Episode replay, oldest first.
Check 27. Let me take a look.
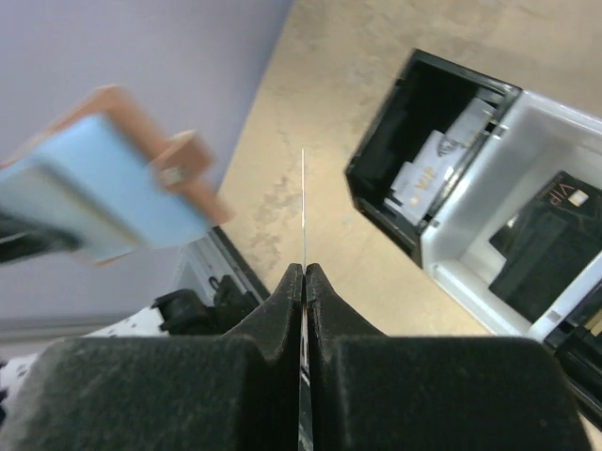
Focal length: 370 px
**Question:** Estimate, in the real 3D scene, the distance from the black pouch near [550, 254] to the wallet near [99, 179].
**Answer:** 0.35 m

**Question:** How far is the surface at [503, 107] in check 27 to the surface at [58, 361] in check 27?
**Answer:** 0.33 m

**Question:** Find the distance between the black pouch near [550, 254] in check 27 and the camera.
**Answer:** 0.31 m

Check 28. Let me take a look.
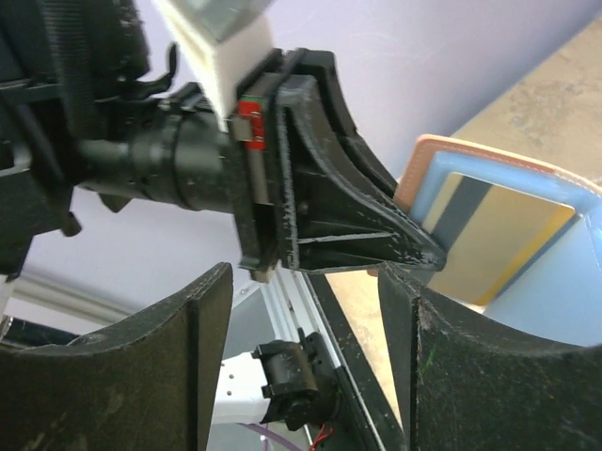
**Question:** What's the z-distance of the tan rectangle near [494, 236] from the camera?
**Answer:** 0.18 m

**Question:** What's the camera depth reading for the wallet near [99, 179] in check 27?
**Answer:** 0.22 m

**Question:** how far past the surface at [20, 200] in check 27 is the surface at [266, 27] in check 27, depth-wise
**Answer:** 0.42 m

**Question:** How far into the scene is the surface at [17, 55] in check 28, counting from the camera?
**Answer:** 0.15 m

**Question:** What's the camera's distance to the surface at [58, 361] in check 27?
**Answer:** 0.03 m

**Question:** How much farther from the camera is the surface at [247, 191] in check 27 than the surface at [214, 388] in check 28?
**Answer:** 0.57 m

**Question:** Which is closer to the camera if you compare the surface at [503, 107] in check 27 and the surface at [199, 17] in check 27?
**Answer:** the surface at [503, 107] in check 27

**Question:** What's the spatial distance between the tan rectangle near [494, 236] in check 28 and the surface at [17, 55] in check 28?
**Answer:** 0.22 m

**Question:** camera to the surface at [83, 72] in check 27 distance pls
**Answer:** 0.57 m

